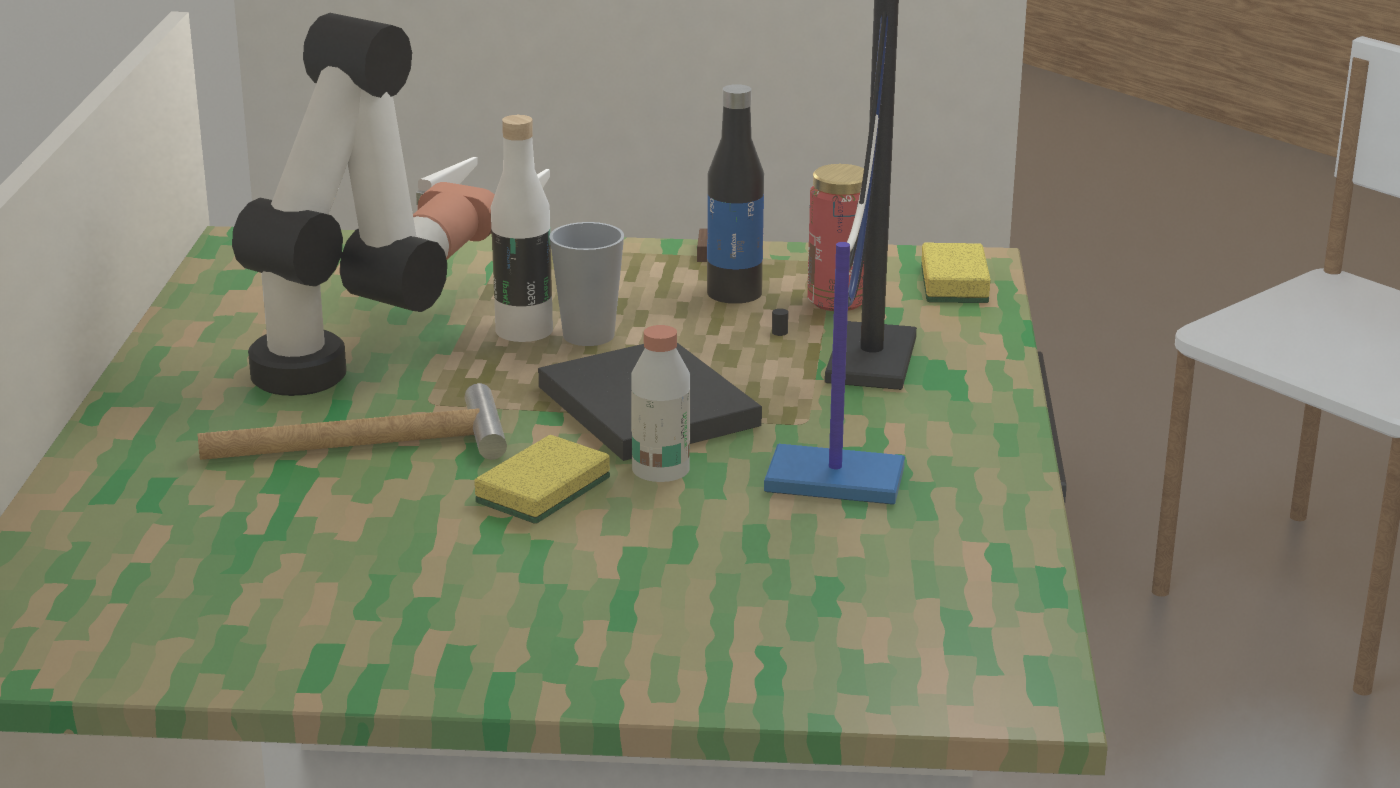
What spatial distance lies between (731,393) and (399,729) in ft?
1.899

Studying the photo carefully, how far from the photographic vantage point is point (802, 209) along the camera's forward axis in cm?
278.6

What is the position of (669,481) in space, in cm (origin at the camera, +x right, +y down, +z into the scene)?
(-2.8, 8.0, 202.2)

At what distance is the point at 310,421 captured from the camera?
83.79 inches

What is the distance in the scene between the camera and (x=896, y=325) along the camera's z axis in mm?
2300

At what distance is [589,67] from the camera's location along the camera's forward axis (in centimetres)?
272.2

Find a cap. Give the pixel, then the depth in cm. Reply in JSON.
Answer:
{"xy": [780, 322], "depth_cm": 230.4}

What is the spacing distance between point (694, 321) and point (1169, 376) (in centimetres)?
219.8

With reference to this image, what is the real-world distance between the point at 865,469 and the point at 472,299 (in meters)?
0.576

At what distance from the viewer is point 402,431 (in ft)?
6.805

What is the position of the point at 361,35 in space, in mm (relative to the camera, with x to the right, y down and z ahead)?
(-326, -346, 2138)

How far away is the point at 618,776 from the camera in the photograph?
314.1 centimetres

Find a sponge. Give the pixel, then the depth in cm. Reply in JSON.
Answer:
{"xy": [955, 273], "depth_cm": 239.1}

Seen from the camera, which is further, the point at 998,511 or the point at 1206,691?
the point at 1206,691

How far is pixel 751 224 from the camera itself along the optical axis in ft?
7.714

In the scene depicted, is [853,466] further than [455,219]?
No

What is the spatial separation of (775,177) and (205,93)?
11.357 ft

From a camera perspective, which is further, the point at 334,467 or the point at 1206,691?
the point at 1206,691

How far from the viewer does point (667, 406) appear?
78.27 inches
